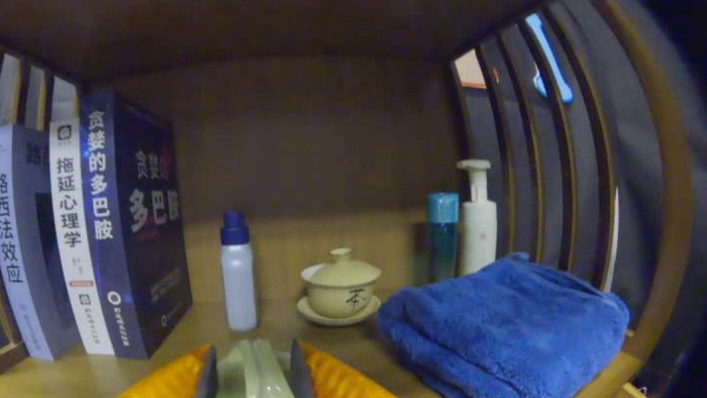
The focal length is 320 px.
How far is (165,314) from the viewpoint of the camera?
27.0 cm

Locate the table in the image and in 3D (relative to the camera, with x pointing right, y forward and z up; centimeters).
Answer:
(50,390), at (-22.1, 12.2, -17.5)

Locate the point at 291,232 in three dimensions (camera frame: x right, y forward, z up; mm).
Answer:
(-78, 407, -49)

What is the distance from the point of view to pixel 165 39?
283mm

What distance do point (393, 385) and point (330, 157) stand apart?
31.3 centimetres

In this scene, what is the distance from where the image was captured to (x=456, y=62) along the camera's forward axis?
0.45 metres

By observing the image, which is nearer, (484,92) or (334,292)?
(334,292)

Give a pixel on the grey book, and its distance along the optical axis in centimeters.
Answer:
(19,242), 15.5 centimeters

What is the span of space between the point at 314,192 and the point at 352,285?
0.531 feet

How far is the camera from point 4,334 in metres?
0.13

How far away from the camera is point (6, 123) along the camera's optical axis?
0.17m

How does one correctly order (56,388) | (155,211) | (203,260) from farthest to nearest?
(203,260)
(155,211)
(56,388)

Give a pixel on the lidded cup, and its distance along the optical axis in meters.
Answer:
(341, 282), 0.304 meters

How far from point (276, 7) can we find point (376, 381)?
40.2 cm

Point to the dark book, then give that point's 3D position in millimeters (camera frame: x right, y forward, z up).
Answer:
(132, 222), at (-185, 227, -20)

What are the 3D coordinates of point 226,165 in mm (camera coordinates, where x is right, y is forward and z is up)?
(-157, 382, 50)

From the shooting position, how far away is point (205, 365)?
0.331 feet

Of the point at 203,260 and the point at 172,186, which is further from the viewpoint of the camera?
the point at 203,260

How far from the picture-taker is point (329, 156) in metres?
0.42

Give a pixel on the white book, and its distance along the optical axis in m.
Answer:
(77, 238), 0.195 m

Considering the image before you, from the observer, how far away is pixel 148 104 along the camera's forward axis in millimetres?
350

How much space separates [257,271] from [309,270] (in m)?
0.08
